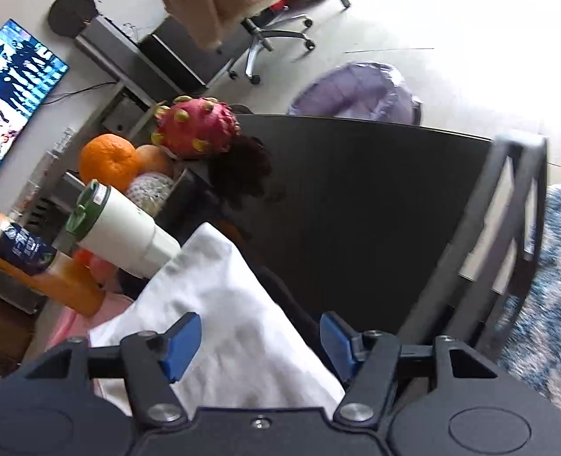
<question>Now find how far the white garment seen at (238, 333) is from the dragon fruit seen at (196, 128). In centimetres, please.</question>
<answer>Approximately 33.2 centimetres</answer>
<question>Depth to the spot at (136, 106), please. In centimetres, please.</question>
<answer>Approximately 200.4 centimetres</answer>
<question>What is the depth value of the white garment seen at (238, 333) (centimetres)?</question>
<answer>Approximately 21.7 centimetres</answer>
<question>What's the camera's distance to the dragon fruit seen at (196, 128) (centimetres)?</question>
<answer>Approximately 45.2 centimetres</answer>
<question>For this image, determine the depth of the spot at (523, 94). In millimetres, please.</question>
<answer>Approximately 635 millimetres</answer>
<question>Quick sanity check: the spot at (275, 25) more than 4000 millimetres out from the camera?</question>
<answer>No</answer>
